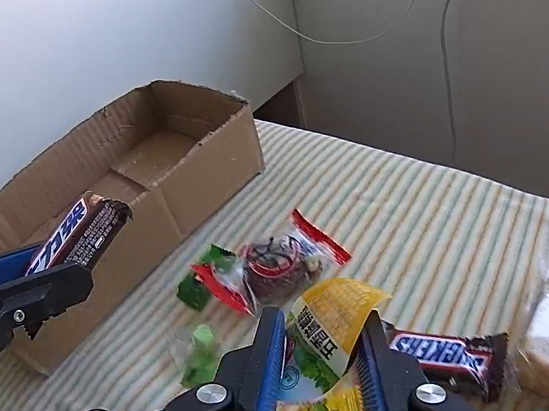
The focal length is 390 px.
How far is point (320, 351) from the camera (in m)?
0.100
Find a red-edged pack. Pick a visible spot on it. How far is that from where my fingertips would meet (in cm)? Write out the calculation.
Where the fingertips would meet: pixel (318, 329), depth ≈ 12.9 cm
Red-edged pack: pixel (272, 270), depth ≈ 21.6 cm
Ahead = object depth - fingertip depth = 21.6 - 12.9 = 8.7 cm
Right of the fingertips ≈ -2.5 cm
Down from the fingertips ≈ -1.0 cm
Straight-line distance = √(ahead² + right² + down²) = √(8.7² + (-2.5)² + (-1.0)²) = 9.1 cm
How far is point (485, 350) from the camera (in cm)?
17.7
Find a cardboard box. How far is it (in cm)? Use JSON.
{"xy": [172, 148], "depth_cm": 36.0}
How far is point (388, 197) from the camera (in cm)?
28.2
